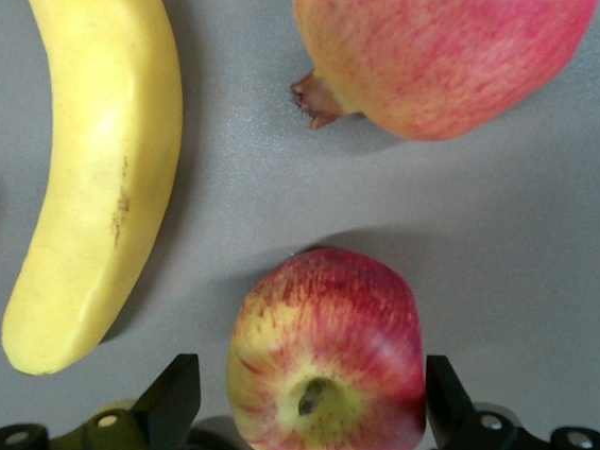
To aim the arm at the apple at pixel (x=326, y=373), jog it 0.7 centimeters right and 2.2 centimeters up.
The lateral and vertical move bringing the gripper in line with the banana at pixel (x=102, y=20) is 6.2 centimeters left and 12.8 centimeters up.
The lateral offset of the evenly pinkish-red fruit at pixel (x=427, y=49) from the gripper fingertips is 3.0 centimeters right.
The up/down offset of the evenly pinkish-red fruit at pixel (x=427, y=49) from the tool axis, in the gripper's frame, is 10.6 centimeters up.
